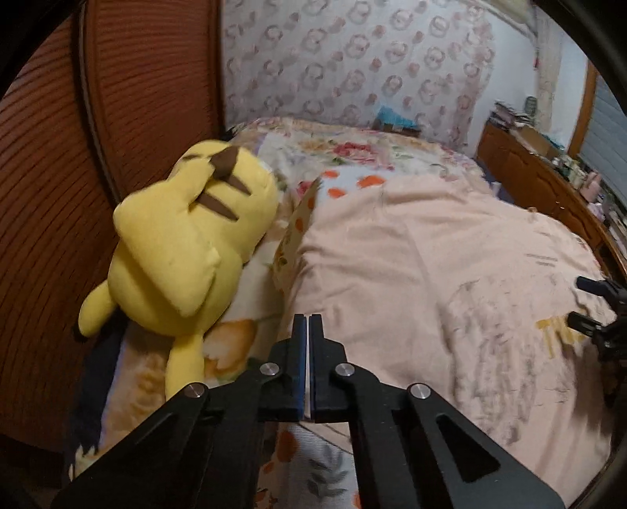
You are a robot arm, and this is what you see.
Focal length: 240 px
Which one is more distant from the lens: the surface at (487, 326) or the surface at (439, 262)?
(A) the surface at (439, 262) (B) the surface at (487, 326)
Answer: (A)
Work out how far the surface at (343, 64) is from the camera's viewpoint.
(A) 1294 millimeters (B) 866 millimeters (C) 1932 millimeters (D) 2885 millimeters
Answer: (A)
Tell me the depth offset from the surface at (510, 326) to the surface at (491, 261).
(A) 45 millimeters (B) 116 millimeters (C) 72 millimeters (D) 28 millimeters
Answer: (A)
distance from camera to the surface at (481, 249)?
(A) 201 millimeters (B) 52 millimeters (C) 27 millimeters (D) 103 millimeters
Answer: (A)
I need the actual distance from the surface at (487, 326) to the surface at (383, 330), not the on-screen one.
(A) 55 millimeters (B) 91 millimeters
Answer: (B)
